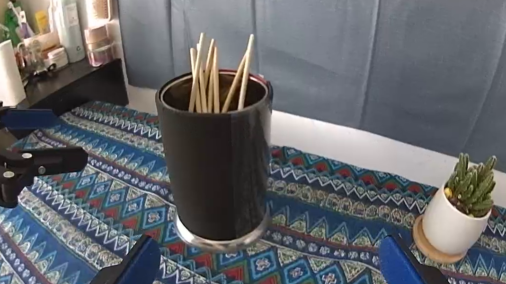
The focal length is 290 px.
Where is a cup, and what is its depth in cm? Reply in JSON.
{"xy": [217, 156], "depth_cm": 24.0}
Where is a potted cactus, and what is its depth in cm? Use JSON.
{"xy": [454, 219], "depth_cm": 26.2}
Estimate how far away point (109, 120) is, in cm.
53.2
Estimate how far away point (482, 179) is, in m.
0.256
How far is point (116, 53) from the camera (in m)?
0.652
